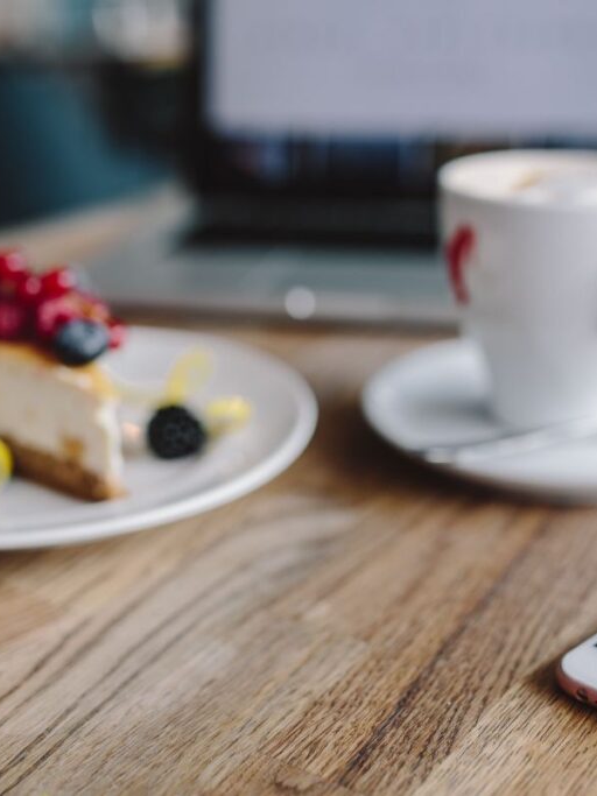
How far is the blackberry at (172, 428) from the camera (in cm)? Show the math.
Endpoints: (145, 432), (207, 432)
Physical size ≈ 3.3 cm
Apparent size = 207 − 145 = 62 px
Focal length ≈ 1020 px
Depth = focal length × physical size / apparent size = 1020 × 3.3 / 62 = 54.3 cm
